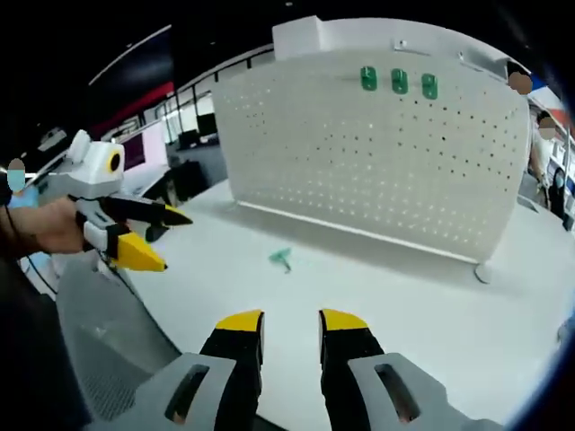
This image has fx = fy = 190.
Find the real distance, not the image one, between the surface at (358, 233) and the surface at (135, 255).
39.4 centimeters
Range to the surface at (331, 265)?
33.4 centimeters
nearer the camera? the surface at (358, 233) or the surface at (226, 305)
The surface at (226, 305)
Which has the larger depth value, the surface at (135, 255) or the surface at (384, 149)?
The surface at (384, 149)
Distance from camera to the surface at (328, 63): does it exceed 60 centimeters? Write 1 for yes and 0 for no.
0
